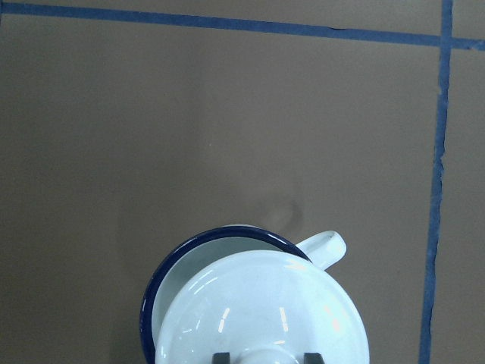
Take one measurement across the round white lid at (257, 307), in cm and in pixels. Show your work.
Physical span ≈ 8.9 cm
Edges: (170, 307), (354, 307)
Span in the image = 354 - 170 = 184 px
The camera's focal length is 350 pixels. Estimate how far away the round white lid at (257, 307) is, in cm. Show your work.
Distance from the camera = focal length · physical span / span in the image = 350 · 8.9 / 184 = 16.9 cm
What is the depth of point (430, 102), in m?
0.30
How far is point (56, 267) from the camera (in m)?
0.30
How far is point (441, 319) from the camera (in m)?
0.30
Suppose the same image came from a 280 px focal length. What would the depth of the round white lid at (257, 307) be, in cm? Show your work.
Distance from the camera = focal length · physical span / span in the image = 280 · 8.9 / 184 = 13.5 cm
